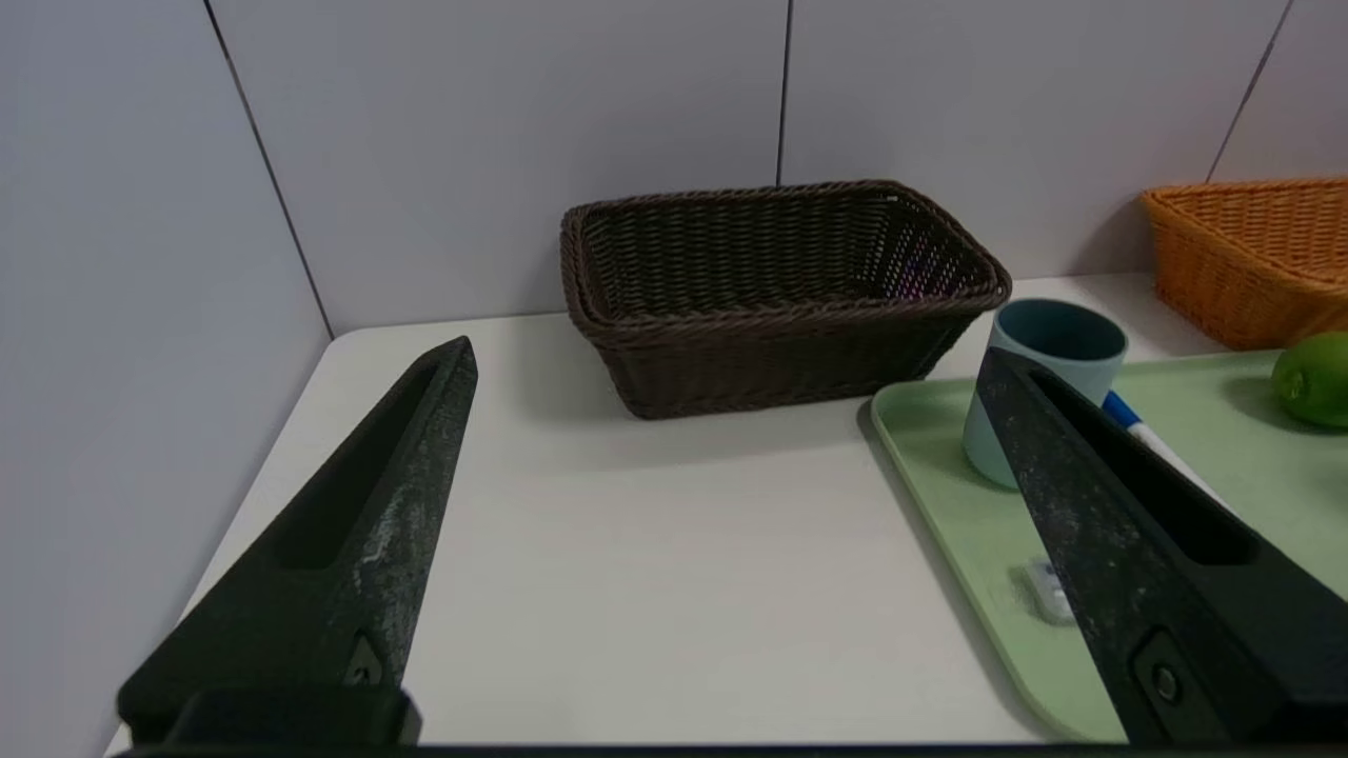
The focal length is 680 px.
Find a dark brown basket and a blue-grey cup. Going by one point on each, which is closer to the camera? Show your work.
Dark brown basket: pixel (760, 291), depth: about 60.0 cm
Blue-grey cup: pixel (1050, 330), depth: about 41.4 cm
Comparison: 41.4 < 60.0
Answer: blue-grey cup
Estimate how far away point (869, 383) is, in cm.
49.7
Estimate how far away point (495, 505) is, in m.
0.432
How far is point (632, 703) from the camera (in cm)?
32.4
